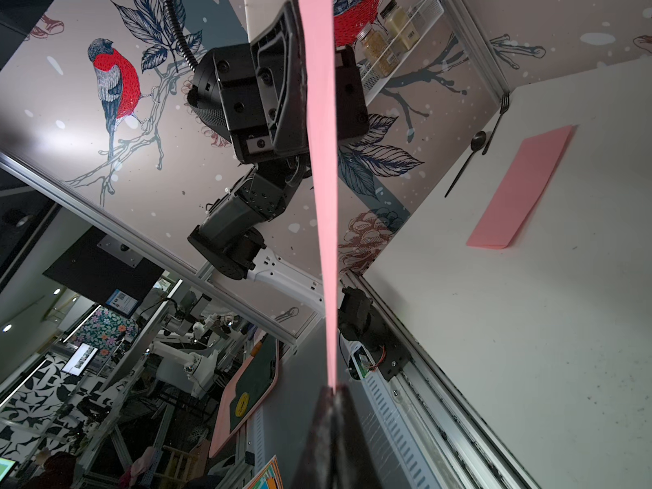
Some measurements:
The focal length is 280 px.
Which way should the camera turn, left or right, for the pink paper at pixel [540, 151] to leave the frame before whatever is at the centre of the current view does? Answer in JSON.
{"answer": "left"}

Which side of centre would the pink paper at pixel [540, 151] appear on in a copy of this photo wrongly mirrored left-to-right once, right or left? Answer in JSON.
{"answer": "left"}

